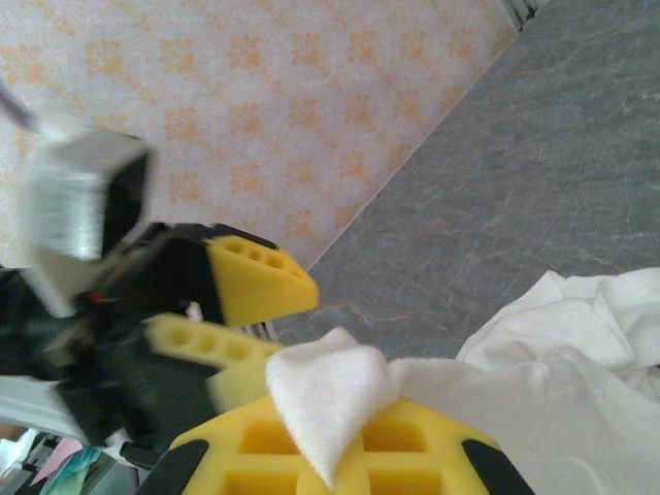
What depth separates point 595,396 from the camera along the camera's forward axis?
219 mm

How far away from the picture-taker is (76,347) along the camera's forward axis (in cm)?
15.9

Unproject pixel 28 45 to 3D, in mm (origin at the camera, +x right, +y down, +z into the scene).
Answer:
(-384, -249, 502)

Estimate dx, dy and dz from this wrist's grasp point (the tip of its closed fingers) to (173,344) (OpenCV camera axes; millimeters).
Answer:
(-62, 4, 62)

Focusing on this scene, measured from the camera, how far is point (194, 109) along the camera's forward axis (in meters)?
0.594

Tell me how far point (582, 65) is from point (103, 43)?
61.2 centimetres

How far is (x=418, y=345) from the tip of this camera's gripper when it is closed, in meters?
0.335

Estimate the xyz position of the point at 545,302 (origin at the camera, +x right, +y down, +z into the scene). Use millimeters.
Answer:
(177, 49, 337)

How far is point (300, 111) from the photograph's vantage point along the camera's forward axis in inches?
25.52

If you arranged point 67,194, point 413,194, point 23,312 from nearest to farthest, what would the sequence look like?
point 67,194
point 23,312
point 413,194

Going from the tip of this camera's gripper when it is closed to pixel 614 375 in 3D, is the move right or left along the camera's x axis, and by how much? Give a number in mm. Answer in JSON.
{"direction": "right", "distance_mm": 157}

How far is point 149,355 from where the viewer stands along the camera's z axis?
147 mm

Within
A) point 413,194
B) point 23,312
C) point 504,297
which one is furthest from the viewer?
point 413,194

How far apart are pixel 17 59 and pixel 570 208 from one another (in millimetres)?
665

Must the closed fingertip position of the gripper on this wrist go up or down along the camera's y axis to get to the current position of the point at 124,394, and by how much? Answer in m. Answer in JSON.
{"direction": "down", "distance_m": 0.025}

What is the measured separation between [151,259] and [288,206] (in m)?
0.506

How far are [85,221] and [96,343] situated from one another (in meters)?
0.053

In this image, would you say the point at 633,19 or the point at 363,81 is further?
the point at 363,81

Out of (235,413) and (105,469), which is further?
(105,469)

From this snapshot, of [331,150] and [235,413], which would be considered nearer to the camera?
[235,413]

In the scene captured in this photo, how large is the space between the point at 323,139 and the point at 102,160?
554 mm

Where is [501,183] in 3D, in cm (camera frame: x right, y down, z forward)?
(19.4, -7.1, 46.5)

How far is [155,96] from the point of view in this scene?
57.1 cm

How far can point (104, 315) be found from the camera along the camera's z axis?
0.562 feet

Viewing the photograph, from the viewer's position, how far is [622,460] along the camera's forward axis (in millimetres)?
207

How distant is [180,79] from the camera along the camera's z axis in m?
0.574

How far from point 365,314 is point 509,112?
0.329 meters
